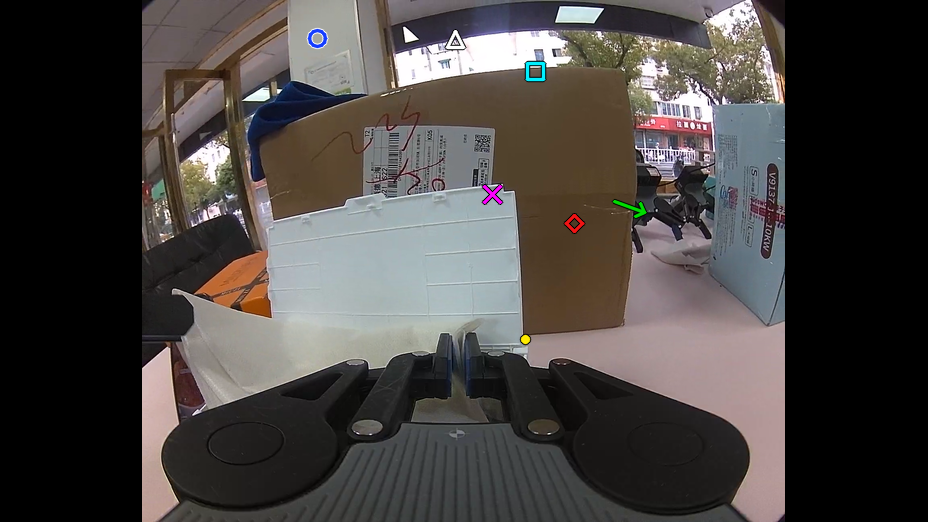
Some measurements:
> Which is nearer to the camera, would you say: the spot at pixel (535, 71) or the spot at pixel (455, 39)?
The spot at pixel (535, 71) is nearer the lens.
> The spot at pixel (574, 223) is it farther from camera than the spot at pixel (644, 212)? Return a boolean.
false
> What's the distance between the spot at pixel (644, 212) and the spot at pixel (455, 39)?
Looks like 344.8 cm.
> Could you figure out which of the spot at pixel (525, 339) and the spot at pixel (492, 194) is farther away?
The spot at pixel (525, 339) is farther.
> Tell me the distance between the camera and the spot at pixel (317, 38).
About 123.2 cm.
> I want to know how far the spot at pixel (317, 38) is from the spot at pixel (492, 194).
Approximately 187.0 cm.
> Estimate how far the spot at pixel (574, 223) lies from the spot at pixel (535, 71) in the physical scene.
It's about 15.1 cm.
